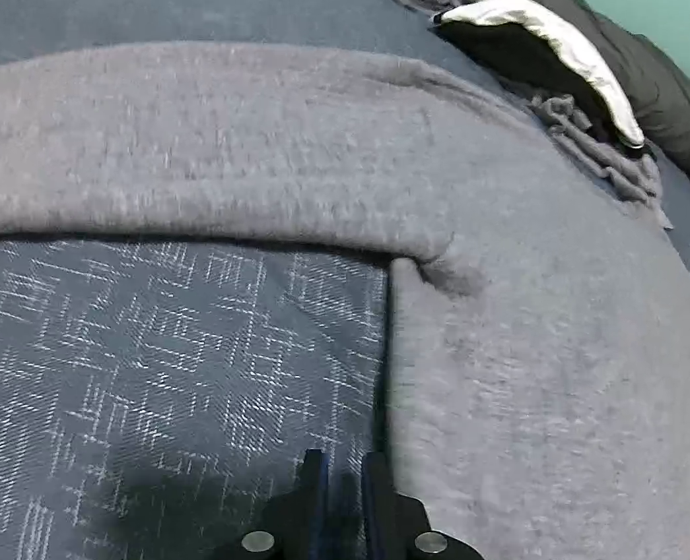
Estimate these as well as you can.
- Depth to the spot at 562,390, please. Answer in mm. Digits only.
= 186
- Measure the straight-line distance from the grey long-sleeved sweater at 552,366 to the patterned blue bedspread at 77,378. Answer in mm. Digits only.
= 216
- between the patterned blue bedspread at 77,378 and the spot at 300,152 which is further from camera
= spot at 300,152
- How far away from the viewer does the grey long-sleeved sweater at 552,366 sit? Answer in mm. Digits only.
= 192
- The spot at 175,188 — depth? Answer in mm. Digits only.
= 158
